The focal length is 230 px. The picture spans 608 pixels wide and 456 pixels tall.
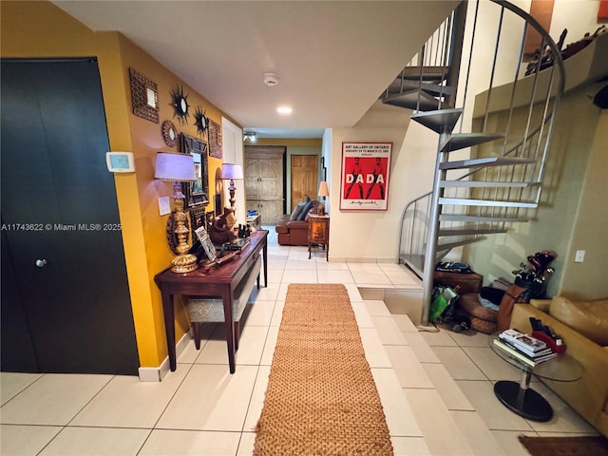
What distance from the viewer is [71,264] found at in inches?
59.8

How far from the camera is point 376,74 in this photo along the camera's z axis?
5.87ft

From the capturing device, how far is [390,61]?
5.20 ft

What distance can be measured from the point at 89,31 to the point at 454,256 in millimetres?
4692

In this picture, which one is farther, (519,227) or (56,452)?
(519,227)

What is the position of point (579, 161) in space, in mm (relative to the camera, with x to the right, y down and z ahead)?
(2701, -646, 2238)

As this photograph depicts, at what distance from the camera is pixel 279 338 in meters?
2.05

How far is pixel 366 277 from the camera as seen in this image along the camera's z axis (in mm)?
3283

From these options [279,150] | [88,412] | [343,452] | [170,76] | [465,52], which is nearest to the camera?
[343,452]

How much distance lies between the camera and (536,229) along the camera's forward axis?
105 inches

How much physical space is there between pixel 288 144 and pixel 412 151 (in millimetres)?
3816

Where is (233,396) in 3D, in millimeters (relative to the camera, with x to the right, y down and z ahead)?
(-469, 1117, 1515)

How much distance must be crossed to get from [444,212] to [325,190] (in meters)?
1.98

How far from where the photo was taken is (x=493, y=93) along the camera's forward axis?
3.11m

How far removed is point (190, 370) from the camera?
173 centimetres

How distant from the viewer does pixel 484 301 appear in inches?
112

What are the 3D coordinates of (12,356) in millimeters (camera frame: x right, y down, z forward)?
(-2100, 928, 1649)

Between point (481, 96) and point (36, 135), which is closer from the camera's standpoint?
point (36, 135)

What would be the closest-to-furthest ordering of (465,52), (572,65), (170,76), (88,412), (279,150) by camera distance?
(88,412) → (170,76) → (572,65) → (465,52) → (279,150)

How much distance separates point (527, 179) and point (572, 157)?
1.64 ft

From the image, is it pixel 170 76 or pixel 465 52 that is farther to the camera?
pixel 465 52

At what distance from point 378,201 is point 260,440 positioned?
10.9ft

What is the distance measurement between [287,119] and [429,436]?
3.51 meters
